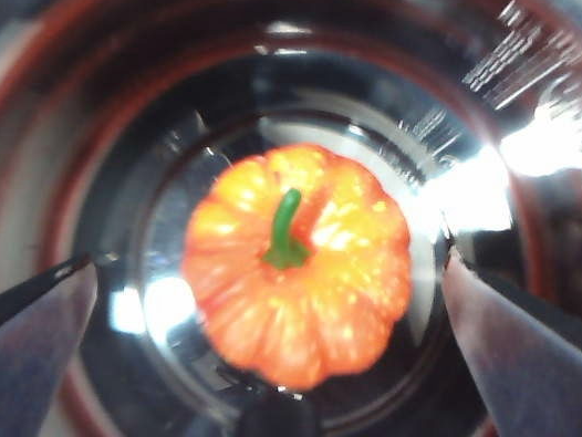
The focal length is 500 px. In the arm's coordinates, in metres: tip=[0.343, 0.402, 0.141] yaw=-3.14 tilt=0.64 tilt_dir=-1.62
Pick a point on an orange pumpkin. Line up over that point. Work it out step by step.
Orange pumpkin: at (295, 264)
Going straight down, the gripper lands at: (268, 268)
Offset right in the picture ~ 0.008 m
Offset up in the picture ~ 0.001 m
Picture right, in the arm's axes = (cos(yaw), sin(yaw)) = (cos(-3.14), sin(-3.14)) = (-1.000, -0.002)
Picture up, in the arm's axes = (-sin(yaw), cos(yaw)) = (0.002, -1.000)
Move = offset right * picture right + offset up * picture up = 0.008 * (-1.000, -0.002) + 0.001 * (0.002, -1.000) = (-0.008, -0.001) m
New position = tip + move = (0.343, 0.402) + (-0.008, -0.001) = (0.335, 0.401) m
Length of the move = sqrt((-0.008)**2 + (-0.001)**2) = 0.008 m
Already lined up (within 0.02 m)? 0.008 < 0.02, so yes
